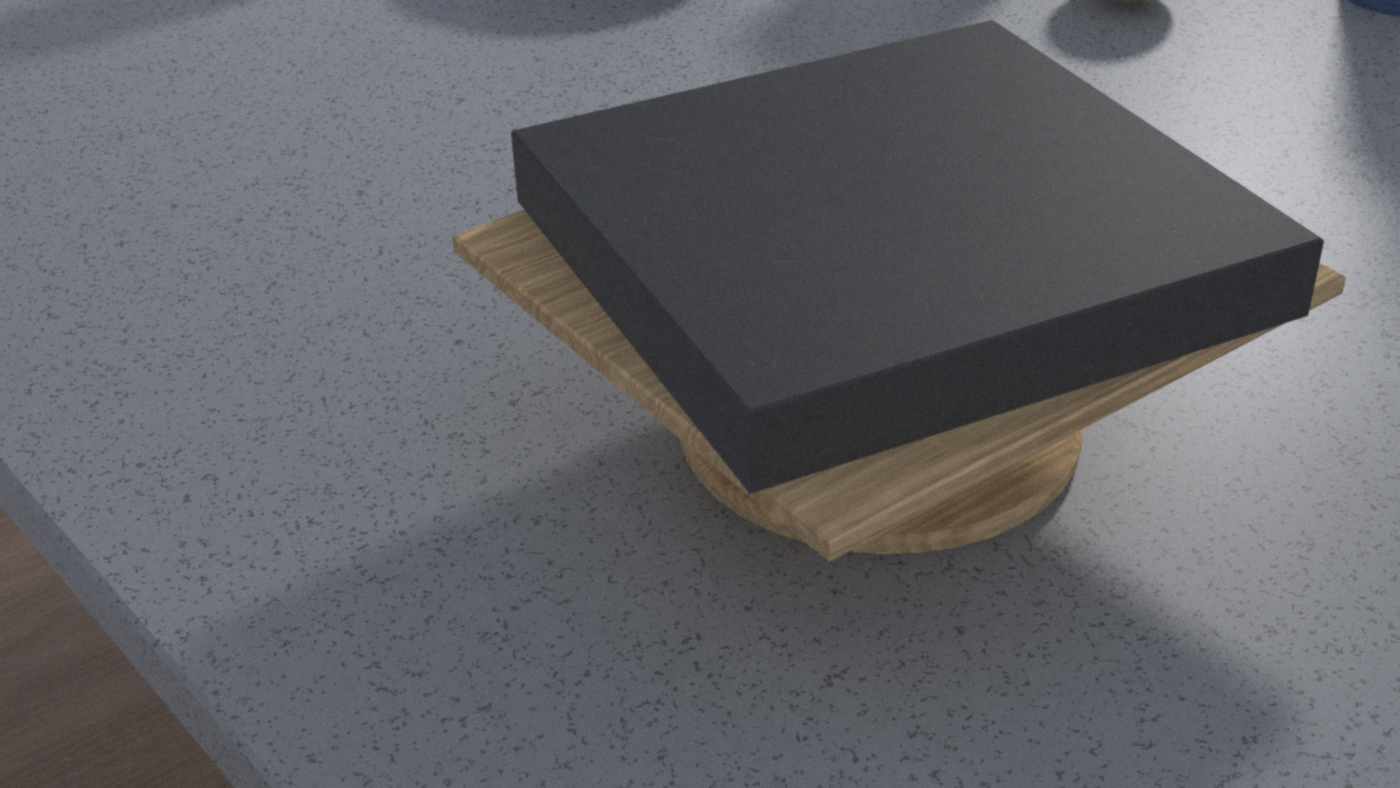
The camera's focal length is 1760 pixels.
Depth reading at the box at [900, 244]?
A. 20.3 inches
B. 49.2 inches
C. 13.1 inches
D. 31.6 inches
-> A
What's the range from the camera to the point at [904, 185]?
A. 39.2 inches
B. 71.5 inches
C. 21.5 inches
-> C
Quick one: depth of the point at [1029, 65]?
A. 24.1 inches
B. 11.8 inches
-> A
